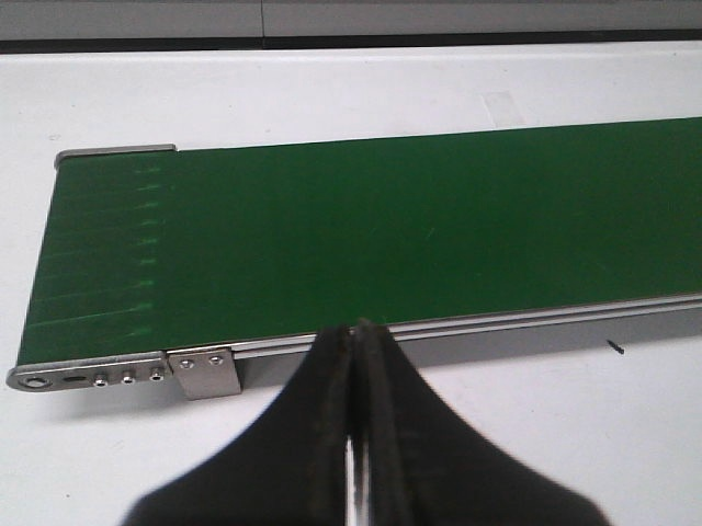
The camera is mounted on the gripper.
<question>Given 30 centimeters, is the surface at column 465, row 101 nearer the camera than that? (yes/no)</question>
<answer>no</answer>
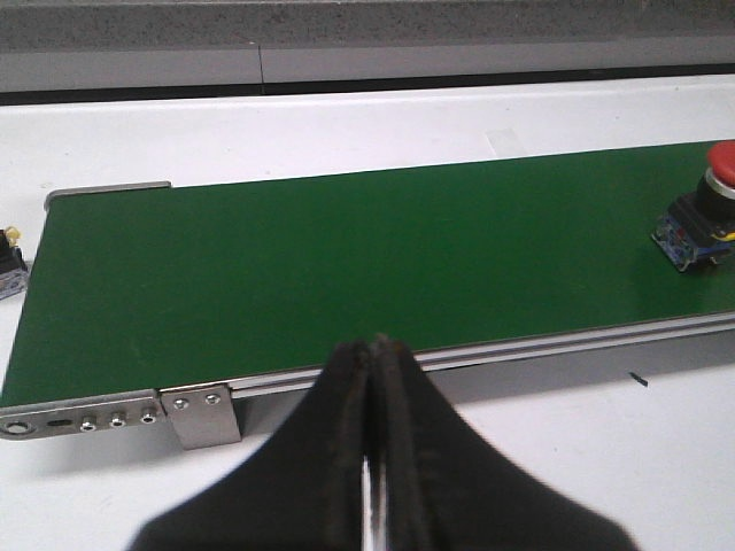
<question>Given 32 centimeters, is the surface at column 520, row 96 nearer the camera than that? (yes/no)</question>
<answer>no</answer>
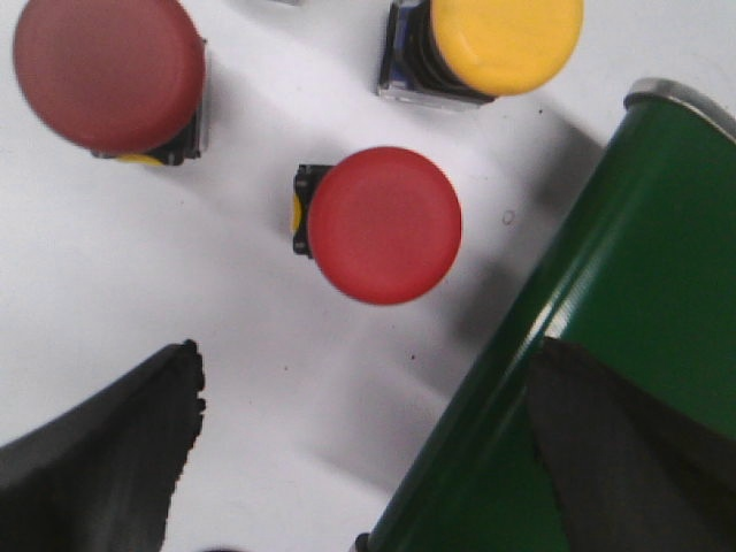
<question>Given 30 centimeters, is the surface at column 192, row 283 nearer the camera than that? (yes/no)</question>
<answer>yes</answer>
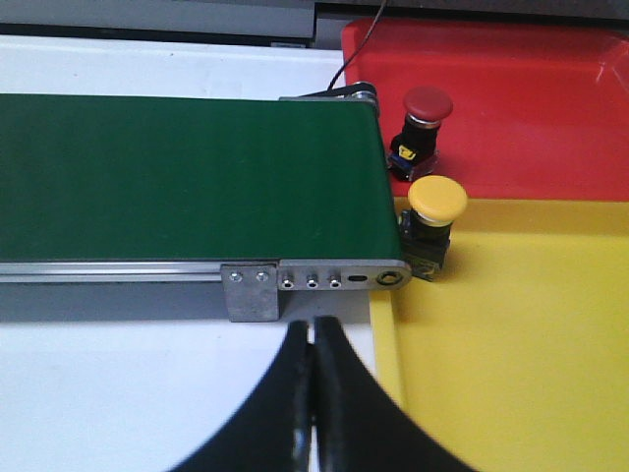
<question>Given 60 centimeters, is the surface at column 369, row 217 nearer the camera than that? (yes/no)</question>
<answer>yes</answer>
